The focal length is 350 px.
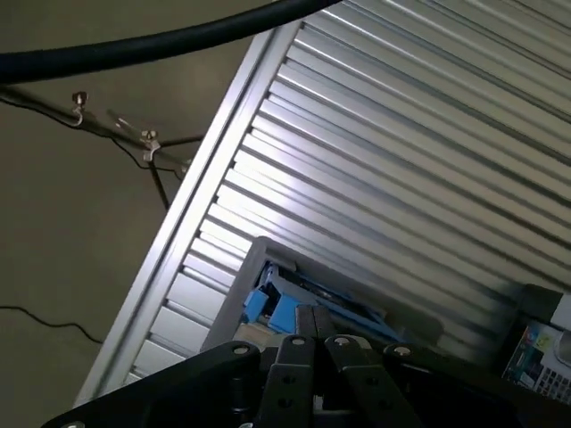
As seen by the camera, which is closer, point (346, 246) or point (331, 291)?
point (331, 291)

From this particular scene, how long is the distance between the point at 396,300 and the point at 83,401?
0.344 m

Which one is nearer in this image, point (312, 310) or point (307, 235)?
point (312, 310)

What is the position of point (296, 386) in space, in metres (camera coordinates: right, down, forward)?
(0.003, 0.039, 0.081)

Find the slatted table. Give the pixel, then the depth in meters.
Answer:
(401, 160), 0.363 meters

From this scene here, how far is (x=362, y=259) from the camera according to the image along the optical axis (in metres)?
0.365

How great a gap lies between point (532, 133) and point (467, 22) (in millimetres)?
133

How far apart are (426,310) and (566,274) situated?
0.503 feet

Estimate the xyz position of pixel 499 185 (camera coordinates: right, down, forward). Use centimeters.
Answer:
(22.4, -3.4, 36.4)

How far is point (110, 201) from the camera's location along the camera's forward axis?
4.014ft

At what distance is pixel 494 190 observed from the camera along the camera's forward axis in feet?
1.194

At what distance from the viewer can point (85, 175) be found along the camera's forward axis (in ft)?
4.032

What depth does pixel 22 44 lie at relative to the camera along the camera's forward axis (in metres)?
1.256

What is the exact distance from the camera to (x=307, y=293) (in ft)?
0.802

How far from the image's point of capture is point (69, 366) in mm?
1222

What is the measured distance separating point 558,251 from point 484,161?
12.3 centimetres

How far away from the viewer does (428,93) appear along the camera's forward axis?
362 mm

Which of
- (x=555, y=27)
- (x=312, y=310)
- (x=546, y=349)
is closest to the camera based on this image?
(x=312, y=310)
